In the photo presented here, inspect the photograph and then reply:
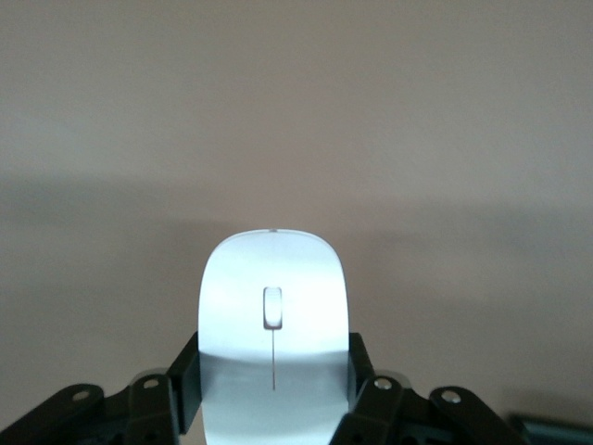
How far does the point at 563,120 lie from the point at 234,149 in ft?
0.722

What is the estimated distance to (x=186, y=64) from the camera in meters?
0.227

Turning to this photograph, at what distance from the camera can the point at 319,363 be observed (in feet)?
0.447

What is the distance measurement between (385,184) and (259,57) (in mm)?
116

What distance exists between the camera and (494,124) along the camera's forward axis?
23.7 centimetres

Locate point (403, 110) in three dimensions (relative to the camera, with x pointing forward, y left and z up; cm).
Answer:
(23.4, -6.8, 7.6)

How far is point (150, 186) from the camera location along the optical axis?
0.235 meters

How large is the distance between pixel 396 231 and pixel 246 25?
0.540 feet

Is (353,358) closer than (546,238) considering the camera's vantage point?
Yes

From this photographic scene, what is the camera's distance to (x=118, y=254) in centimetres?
23.9

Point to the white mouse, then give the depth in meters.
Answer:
(274, 306), 0.135 meters

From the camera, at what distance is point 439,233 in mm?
244

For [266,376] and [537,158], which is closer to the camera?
[266,376]

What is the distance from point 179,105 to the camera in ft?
0.753

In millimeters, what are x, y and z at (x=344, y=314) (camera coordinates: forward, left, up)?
(138, -17, -34)

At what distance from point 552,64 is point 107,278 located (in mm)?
328

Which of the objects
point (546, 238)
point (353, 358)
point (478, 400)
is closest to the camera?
point (478, 400)

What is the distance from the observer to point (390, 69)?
0.757 feet
